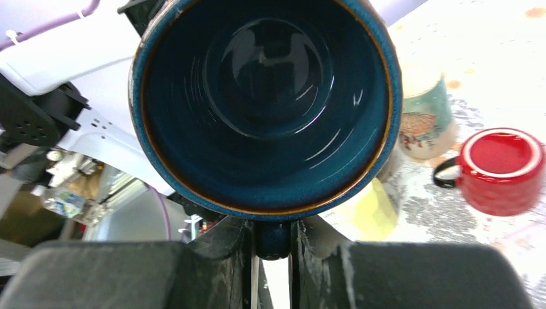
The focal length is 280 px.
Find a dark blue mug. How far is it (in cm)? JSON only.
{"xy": [266, 84], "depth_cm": 12.6}
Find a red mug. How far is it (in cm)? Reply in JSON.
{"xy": [499, 180], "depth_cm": 31.4}
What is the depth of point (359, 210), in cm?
36.8
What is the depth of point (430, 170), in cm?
44.6
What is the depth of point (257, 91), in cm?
12.8
